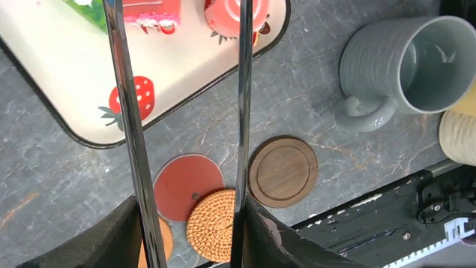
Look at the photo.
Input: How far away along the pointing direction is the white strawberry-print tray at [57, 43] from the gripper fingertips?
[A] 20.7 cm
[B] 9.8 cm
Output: A
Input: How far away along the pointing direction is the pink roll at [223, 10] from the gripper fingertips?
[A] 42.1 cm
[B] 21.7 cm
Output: B
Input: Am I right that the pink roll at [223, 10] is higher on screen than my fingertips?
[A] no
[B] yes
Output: B
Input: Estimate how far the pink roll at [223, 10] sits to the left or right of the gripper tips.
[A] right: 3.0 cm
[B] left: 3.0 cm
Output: A
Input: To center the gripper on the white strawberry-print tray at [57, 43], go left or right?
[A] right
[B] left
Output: B
